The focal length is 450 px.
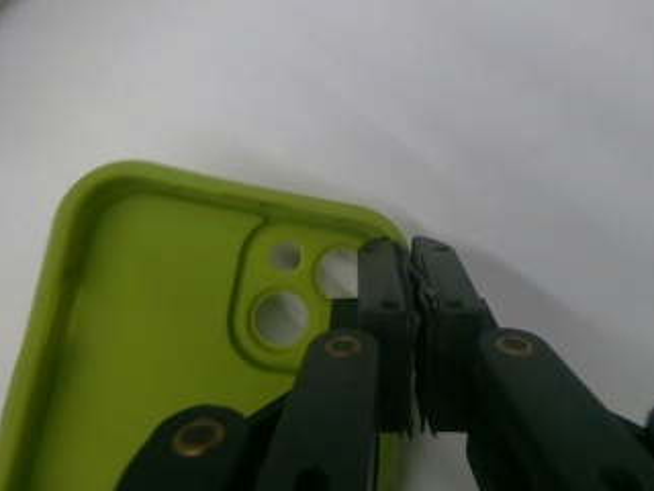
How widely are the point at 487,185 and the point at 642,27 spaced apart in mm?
58

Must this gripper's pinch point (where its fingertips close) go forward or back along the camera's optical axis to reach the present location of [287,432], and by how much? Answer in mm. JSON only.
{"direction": "back", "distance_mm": 58}

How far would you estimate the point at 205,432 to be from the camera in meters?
0.057

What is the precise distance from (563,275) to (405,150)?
0.170 ft

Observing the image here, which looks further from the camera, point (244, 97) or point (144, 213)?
point (244, 97)

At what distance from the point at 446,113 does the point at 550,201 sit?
0.036 m

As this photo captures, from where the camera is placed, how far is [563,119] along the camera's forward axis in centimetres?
11.0

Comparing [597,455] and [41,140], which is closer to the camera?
[597,455]

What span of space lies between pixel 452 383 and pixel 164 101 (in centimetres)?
12.6

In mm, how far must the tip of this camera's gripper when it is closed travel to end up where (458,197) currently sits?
25

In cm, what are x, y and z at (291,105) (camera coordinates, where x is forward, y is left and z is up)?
(13.4, 1.0, 4.2)

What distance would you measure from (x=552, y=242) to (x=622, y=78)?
0.153 feet

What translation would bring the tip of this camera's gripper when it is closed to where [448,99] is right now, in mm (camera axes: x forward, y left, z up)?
(9, -15, 47)

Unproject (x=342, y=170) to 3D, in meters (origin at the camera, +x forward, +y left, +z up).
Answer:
(0.125, -0.005, 0.021)

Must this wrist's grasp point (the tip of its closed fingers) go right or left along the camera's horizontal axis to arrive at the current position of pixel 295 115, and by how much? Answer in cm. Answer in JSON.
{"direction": "left", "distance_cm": 2.8}

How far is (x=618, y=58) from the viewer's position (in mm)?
108

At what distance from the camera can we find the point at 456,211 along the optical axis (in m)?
0.114

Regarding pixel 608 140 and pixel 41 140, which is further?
pixel 41 140

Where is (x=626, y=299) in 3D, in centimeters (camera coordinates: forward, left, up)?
(9.8, -7.0, -1.3)

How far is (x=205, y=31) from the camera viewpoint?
14.8cm

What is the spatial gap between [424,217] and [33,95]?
14.5cm

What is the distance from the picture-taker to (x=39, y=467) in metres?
0.104

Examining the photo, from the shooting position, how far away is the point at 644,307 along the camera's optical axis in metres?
0.097

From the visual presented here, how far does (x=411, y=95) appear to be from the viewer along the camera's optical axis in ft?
0.404

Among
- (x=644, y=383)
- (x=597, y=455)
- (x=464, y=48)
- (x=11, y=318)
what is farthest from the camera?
(x=11, y=318)

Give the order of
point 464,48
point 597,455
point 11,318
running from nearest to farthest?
point 597,455 → point 464,48 → point 11,318

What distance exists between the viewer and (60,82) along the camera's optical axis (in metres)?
0.162
